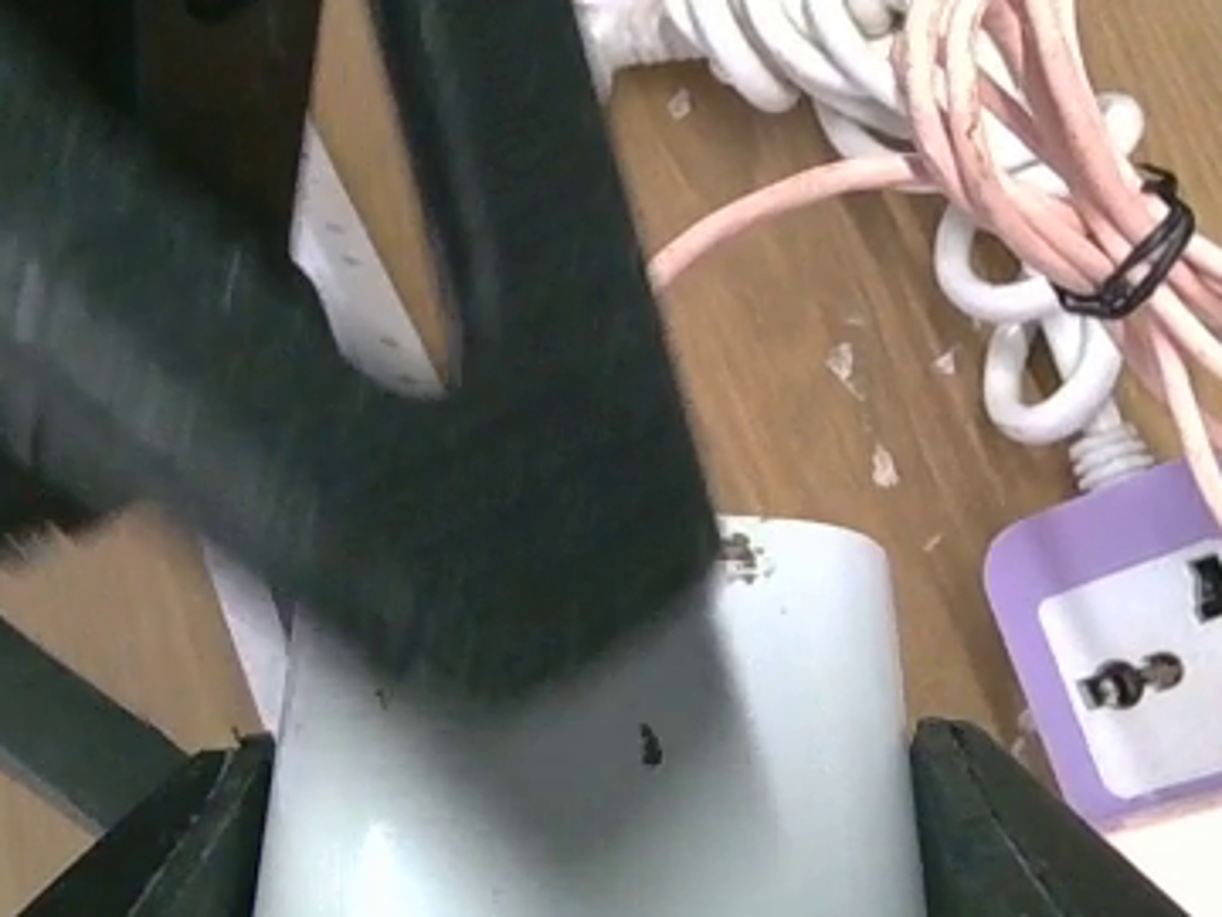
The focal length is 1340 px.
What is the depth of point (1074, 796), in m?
0.219
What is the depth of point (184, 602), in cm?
41.2
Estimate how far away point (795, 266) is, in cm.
30.2
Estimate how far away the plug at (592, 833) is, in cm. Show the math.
True size: about 4.1 cm
Opposite edges: (266, 833), (914, 833)
Size in pixels = 914 - 266 = 648 px
Distance from the camera = focal length * true size / size in pixels = 1340 * 4.1 / 648 = 8.5 cm
